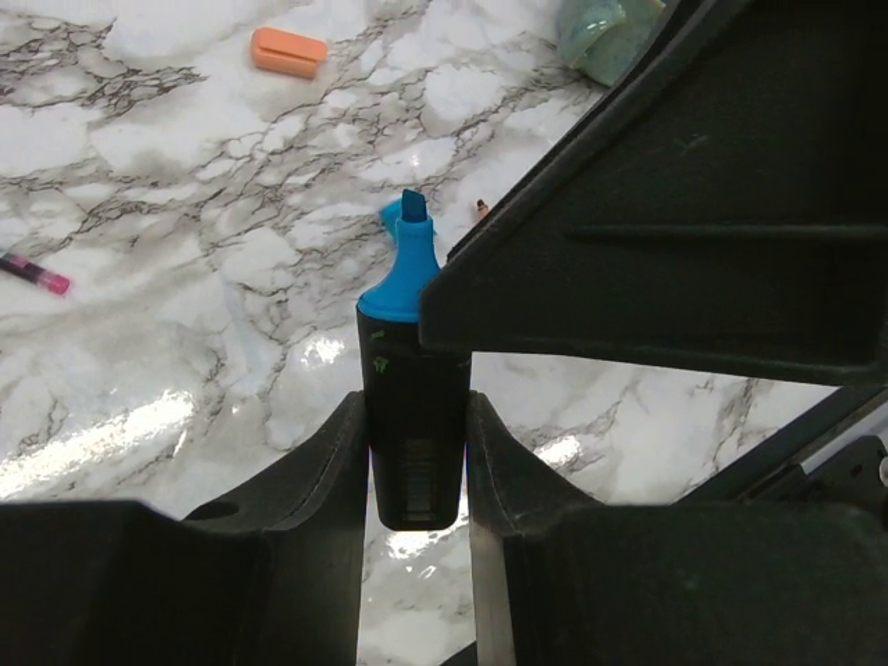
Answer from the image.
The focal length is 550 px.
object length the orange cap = 4.3 centimeters
